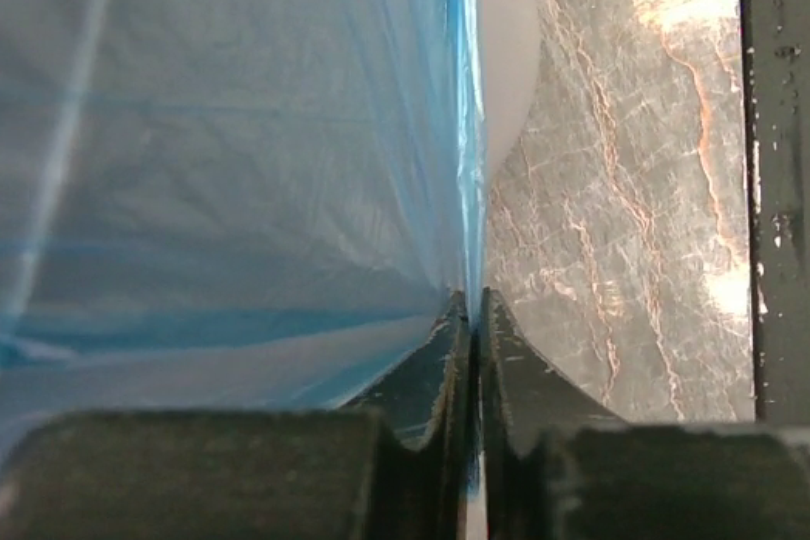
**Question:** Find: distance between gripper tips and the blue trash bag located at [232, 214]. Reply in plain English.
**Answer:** The fingertips are 17.3cm from the blue trash bag located at [232, 214].

